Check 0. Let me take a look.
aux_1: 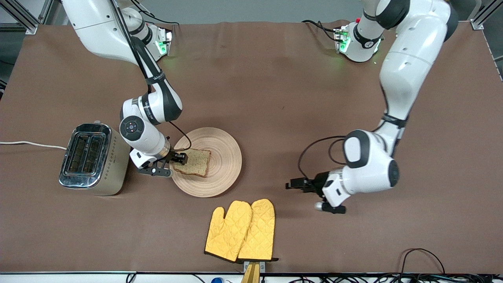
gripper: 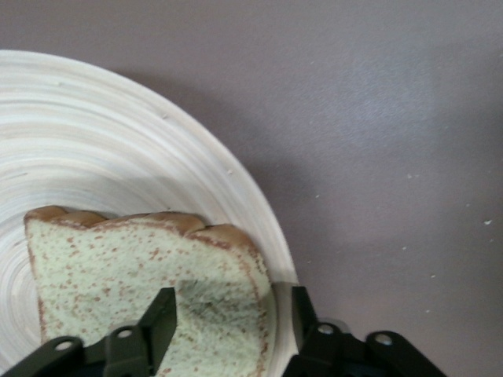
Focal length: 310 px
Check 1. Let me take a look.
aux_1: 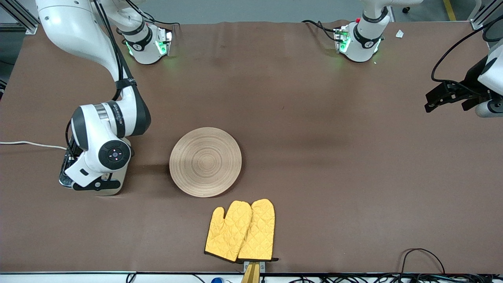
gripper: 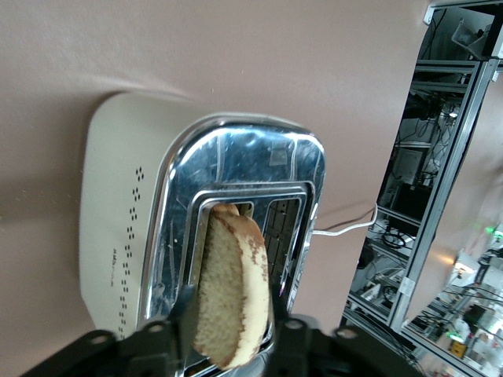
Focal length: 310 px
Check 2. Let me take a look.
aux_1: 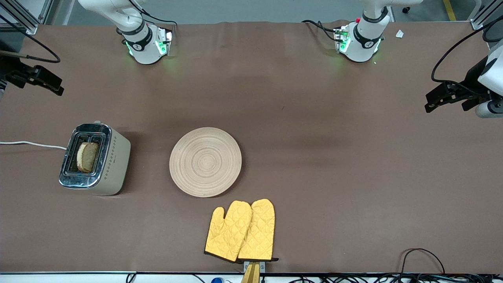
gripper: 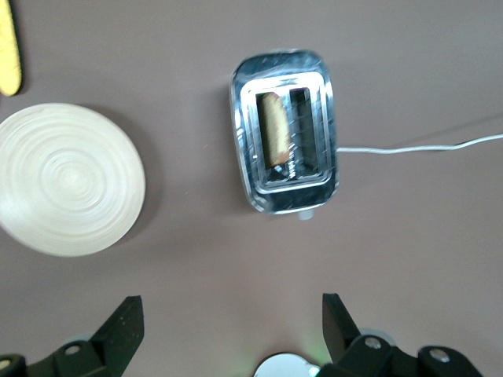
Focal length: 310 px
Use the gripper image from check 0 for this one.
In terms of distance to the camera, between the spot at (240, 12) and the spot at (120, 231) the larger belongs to the spot at (240, 12).
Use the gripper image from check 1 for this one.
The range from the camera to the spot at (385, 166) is 0.731 metres.
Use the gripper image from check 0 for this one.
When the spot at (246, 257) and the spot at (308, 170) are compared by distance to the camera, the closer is the spot at (246, 257).
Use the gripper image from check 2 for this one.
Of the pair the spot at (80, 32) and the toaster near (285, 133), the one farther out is the spot at (80, 32).
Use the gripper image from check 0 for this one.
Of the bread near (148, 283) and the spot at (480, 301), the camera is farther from the spot at (480, 301).
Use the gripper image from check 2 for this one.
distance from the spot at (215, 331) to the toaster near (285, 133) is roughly 0.513 metres
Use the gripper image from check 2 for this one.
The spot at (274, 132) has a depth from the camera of 0.466 metres.
